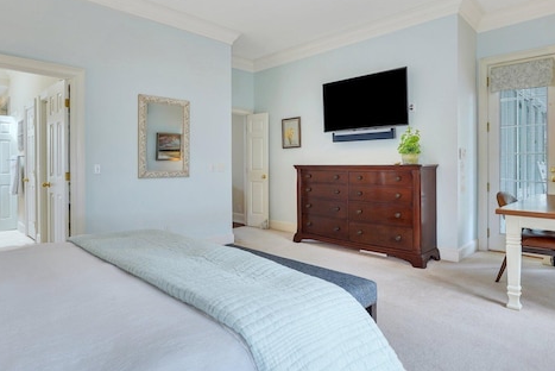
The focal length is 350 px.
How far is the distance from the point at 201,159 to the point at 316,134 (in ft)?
5.92

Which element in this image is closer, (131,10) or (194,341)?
(194,341)

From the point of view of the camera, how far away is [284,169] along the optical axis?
19.0 feet

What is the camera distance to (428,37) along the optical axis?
4078mm

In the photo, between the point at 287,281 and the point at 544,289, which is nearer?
the point at 287,281

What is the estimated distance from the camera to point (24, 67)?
3030mm

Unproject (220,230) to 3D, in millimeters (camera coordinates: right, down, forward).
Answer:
(-770, 589, 4711)

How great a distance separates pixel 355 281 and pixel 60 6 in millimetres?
3592

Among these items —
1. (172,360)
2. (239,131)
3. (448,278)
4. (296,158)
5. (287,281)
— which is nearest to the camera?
(172,360)

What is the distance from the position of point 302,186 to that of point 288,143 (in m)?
1.01

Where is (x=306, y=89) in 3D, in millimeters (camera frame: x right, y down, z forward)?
(429, -1470, 5339)

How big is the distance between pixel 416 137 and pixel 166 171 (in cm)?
290

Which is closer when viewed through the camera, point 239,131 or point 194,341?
point 194,341

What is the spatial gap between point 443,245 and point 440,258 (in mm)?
154

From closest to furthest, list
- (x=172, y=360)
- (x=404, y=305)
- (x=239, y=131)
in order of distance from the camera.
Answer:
(x=172, y=360) → (x=404, y=305) → (x=239, y=131)

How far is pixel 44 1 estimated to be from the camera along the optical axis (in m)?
3.11

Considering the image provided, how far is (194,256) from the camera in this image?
68.9 inches

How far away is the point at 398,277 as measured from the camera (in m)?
3.48

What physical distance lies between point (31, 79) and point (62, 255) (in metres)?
4.36

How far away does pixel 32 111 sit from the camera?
4782mm

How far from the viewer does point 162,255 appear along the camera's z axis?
69.7 inches

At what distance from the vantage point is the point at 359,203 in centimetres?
430

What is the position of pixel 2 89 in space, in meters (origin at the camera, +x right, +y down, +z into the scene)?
(-5.43, -1.90, 6.64)
